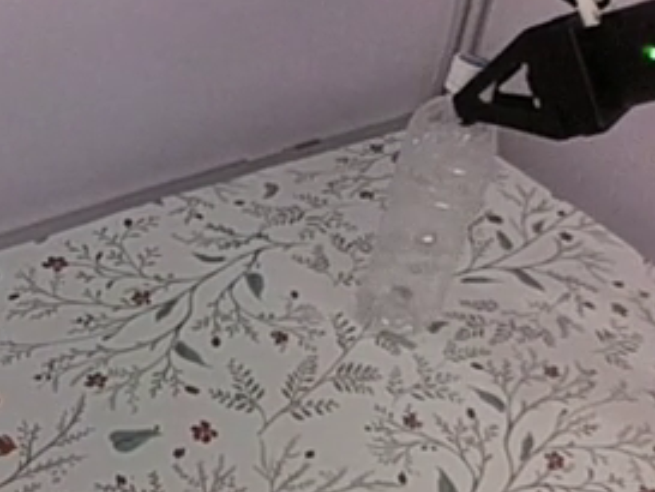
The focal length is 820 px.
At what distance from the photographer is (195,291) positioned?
612 mm

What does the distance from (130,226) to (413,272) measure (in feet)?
0.770

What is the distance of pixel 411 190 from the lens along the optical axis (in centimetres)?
55.9

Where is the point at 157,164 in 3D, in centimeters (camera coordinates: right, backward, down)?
(-15.2, -72.1, -7.4)

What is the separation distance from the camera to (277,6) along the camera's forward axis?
0.715m

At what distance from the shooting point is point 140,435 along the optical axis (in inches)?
19.38

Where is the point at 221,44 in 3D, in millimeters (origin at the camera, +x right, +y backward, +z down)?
(-90, -698, -177)

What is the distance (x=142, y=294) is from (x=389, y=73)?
16.61 inches

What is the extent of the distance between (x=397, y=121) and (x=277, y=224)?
287mm

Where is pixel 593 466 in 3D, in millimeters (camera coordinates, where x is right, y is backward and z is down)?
(192, -547, 153)

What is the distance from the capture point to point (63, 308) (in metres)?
0.568

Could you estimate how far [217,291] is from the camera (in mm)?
617

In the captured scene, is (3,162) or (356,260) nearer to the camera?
(3,162)

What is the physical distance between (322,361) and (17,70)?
0.309 meters

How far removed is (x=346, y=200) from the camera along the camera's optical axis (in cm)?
75.2

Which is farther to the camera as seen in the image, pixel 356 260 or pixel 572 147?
pixel 572 147

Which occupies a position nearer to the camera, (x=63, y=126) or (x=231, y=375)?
(x=231, y=375)

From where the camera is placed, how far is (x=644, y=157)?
825 millimetres

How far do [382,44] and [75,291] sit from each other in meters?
0.439

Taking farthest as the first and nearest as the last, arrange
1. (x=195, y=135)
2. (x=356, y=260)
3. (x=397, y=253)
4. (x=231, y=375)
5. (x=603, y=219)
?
(x=603, y=219) → (x=195, y=135) → (x=356, y=260) → (x=397, y=253) → (x=231, y=375)

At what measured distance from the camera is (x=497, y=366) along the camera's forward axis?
612mm

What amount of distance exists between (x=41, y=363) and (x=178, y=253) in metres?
0.161

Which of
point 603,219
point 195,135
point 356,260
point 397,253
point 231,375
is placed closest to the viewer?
point 231,375
